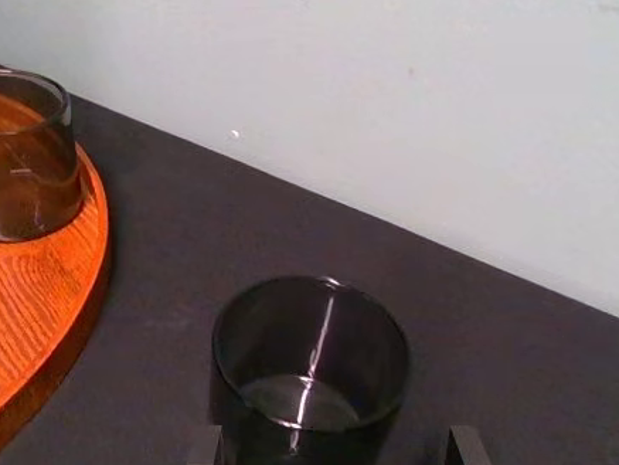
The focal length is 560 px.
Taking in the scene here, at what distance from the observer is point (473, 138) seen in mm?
305

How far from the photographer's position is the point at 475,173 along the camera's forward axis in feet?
1.030

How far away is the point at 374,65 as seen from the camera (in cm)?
31.1

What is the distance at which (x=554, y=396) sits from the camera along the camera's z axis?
0.837 ft

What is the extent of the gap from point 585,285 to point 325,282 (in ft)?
0.593

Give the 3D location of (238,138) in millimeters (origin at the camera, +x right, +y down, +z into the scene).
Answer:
(-47, -62, 375)

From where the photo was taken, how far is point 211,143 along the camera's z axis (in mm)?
388

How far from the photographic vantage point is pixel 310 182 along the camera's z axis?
1.202ft

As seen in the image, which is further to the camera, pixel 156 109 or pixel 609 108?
pixel 156 109

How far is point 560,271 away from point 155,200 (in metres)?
0.239

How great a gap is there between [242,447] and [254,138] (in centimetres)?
23.4

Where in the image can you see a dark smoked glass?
[309, 376]

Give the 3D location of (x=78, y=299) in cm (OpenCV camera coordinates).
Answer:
(-9.8, 2.9, 23.7)

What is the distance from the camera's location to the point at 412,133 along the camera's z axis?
32.0cm

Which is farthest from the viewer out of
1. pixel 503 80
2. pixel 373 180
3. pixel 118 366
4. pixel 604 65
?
pixel 373 180

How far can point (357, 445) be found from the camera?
0.172 metres

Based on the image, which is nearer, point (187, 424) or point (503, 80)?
point (187, 424)

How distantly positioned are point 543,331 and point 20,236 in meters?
0.271
